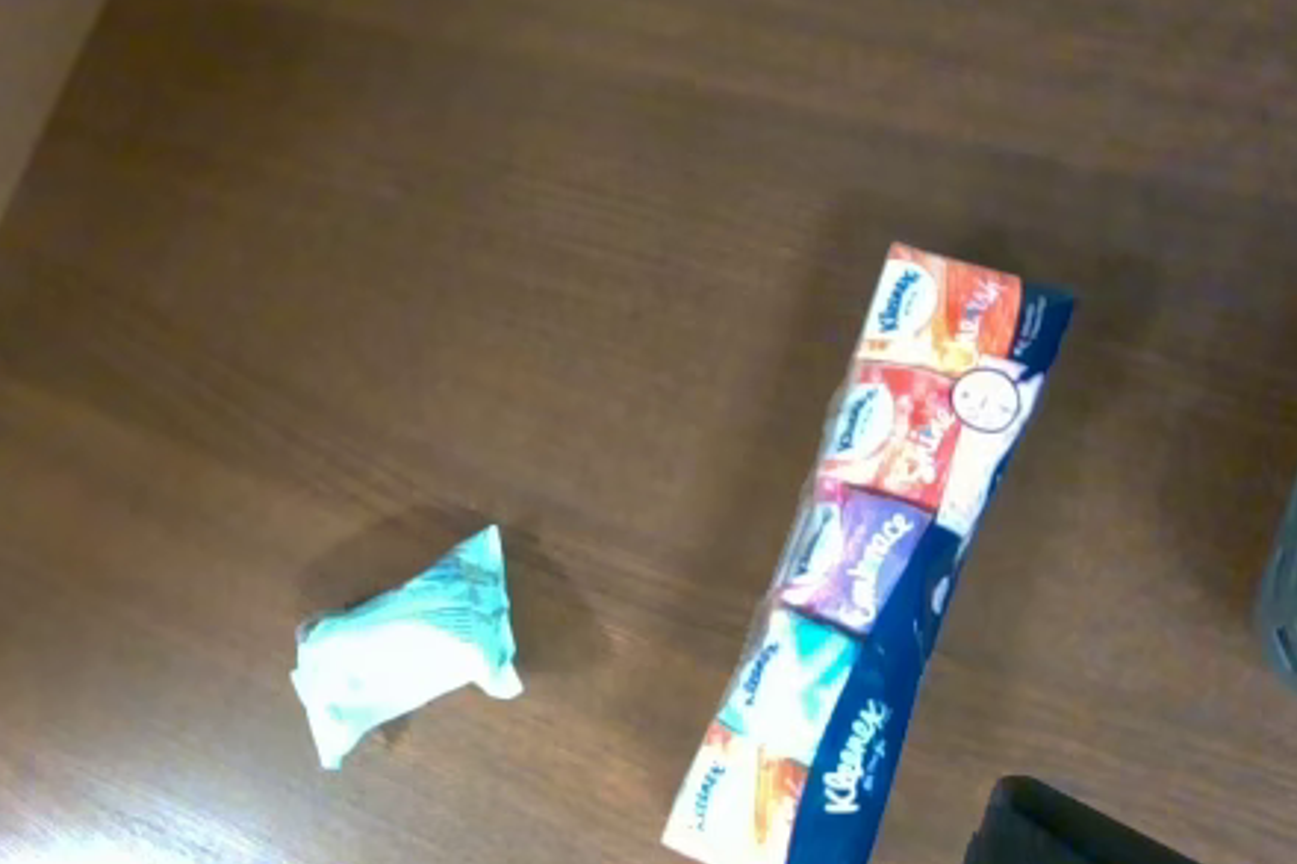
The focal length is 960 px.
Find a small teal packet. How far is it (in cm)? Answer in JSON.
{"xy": [420, 644], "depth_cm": 43.5}
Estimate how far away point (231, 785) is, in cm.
49.0
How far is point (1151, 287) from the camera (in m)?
0.422
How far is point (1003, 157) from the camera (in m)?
0.452
